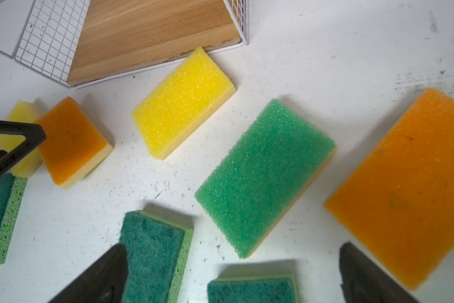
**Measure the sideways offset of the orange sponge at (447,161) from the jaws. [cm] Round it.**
My estimate is 14 cm right.

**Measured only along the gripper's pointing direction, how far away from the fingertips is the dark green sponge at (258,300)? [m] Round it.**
0.03 m or so.

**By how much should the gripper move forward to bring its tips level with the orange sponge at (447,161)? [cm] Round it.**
6 cm from the fingertips.

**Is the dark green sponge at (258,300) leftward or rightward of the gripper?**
Right!

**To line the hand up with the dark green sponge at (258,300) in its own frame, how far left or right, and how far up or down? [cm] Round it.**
It's 2 cm right and 9 cm down in the gripper's frame.

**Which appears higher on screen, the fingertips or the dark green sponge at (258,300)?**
The fingertips are higher in the photo.

